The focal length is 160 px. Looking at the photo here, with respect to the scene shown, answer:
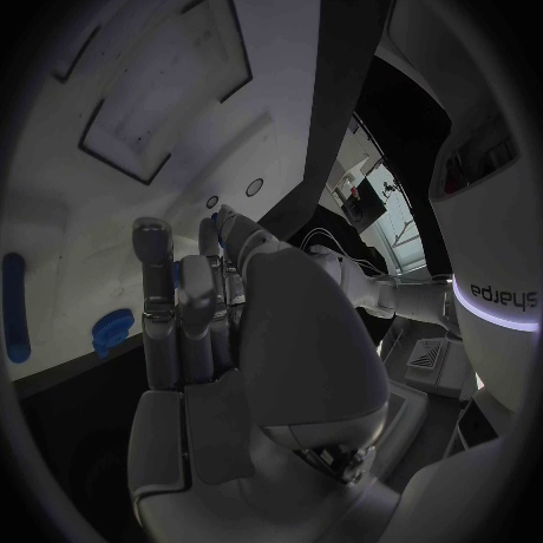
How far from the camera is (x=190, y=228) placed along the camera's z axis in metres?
0.140

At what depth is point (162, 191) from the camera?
3.42 inches

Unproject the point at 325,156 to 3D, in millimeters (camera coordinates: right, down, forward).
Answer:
(92, -156, 234)

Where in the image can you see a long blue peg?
(14,306)

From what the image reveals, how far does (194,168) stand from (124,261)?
8.9 centimetres

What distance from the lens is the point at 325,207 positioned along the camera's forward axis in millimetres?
1465

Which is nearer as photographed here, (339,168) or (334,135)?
(334,135)

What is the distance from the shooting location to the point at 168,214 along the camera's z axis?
0.105 meters

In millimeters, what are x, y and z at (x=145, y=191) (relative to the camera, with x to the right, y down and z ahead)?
(-80, -41, 76)

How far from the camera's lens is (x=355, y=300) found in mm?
386

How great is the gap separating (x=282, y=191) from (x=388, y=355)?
402.8 centimetres

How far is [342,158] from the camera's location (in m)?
1.301

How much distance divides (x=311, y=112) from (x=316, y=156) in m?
0.099

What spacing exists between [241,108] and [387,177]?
10.289 ft

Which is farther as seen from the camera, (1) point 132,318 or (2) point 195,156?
(1) point 132,318

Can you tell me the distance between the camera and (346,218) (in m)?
1.514

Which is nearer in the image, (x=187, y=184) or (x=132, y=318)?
(x=187, y=184)

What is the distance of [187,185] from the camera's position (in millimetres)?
99
